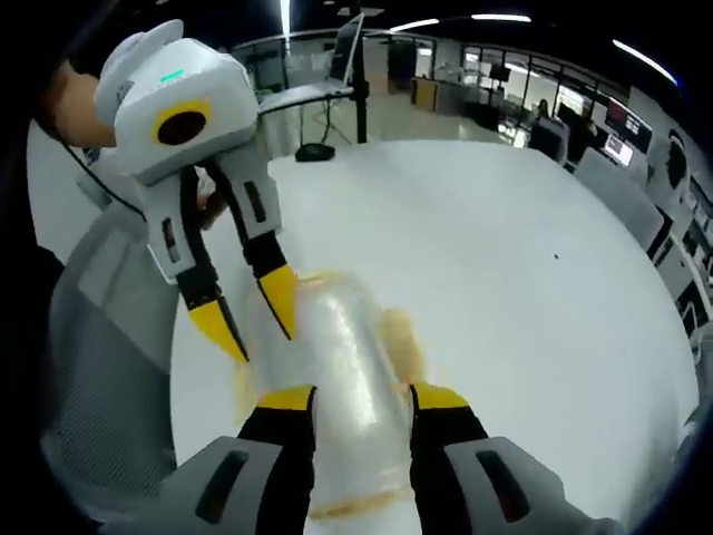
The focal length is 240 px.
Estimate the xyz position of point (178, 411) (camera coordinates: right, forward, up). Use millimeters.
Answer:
(-200, 169, -151)

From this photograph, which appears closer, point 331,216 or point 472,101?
point 331,216

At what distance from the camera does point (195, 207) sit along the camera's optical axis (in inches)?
4.80

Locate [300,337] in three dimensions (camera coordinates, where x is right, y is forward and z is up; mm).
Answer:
(-62, 233, -65)

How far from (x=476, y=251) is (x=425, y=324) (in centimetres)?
14.6

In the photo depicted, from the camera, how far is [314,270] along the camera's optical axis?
0.289 m

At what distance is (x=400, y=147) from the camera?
55.0 centimetres

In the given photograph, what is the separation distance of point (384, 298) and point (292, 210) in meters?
0.222

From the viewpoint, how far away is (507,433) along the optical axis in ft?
0.515

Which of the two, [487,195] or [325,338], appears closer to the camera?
[325,338]

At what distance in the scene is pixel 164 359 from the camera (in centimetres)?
22.1

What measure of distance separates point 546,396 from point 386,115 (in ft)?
14.414

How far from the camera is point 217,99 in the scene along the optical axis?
70 millimetres

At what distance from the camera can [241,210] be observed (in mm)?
122

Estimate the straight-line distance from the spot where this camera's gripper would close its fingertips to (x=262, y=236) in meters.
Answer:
0.104

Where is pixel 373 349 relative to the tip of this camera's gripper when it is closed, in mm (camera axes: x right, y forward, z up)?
(2, 97, -18)

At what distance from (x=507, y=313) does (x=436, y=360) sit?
11.2cm

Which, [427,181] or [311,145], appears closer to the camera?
[427,181]

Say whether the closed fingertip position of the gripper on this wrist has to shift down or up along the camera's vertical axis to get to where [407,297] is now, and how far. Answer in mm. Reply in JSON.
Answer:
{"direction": "up", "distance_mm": 30}

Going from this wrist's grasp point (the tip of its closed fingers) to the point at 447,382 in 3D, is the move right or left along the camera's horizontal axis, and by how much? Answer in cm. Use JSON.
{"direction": "right", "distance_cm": 7.2}

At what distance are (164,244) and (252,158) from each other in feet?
0.243

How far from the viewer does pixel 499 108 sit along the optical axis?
3209 millimetres

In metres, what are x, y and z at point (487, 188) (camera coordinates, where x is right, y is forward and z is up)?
(0.269, 0.424, 0.181)

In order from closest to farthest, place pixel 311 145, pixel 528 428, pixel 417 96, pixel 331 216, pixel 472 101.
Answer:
pixel 528 428
pixel 331 216
pixel 311 145
pixel 472 101
pixel 417 96

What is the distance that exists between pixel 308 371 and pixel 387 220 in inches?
9.51

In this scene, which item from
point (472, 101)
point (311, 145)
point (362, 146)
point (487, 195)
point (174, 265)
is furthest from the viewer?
point (472, 101)

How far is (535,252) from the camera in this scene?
1.004 feet
